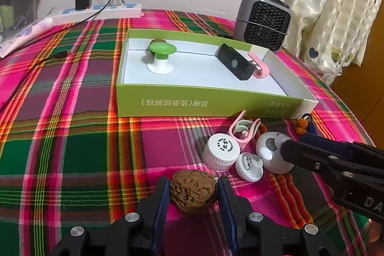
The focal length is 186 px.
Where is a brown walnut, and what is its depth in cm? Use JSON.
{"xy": [193, 194], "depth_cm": 10.3}
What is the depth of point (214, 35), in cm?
37.3
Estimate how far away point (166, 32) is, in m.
0.237
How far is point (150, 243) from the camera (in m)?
0.067
